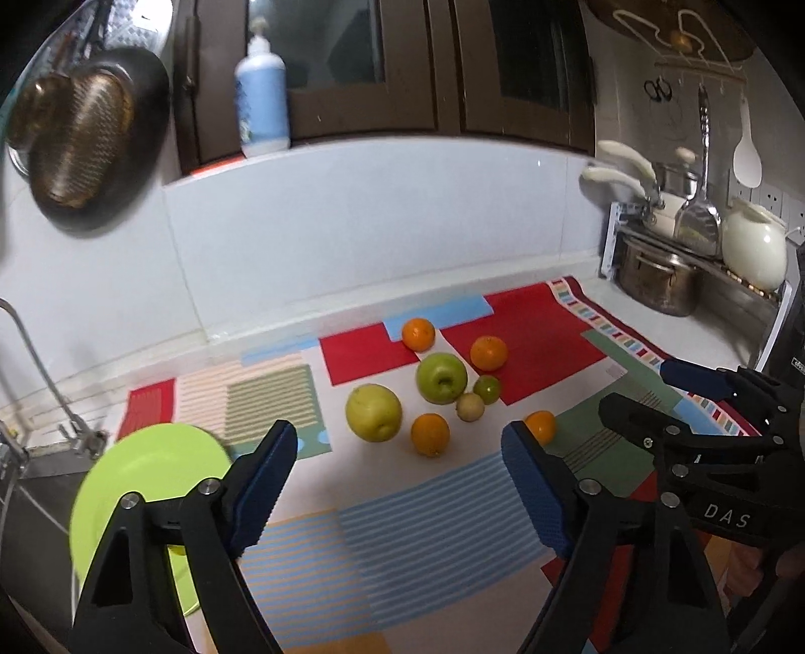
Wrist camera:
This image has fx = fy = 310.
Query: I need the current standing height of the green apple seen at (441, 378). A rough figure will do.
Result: 4cm
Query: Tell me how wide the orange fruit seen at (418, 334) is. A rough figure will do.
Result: 4cm
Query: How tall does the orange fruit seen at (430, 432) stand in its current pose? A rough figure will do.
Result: 3cm
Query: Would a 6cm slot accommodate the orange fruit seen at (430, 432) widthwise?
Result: Yep
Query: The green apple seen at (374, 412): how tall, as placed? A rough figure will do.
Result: 4cm
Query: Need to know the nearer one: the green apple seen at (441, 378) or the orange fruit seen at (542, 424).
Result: The orange fruit
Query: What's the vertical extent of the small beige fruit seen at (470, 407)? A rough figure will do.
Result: 2cm
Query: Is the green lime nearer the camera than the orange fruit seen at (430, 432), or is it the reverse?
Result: The orange fruit
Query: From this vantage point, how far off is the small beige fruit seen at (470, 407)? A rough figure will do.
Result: 27cm
